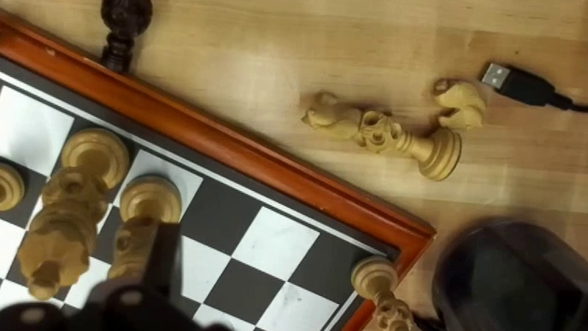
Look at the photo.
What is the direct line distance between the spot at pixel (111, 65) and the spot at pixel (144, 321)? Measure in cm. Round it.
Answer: ~21 cm
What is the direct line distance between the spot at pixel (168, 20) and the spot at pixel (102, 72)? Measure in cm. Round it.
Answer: ~5 cm
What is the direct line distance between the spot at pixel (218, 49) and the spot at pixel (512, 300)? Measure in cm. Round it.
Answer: ~21 cm
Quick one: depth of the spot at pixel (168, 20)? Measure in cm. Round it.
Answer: I'd say 29 cm.
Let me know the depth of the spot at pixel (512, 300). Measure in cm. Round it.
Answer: It's about 15 cm away.
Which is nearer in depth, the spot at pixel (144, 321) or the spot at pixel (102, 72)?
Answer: That would be the spot at pixel (144, 321).
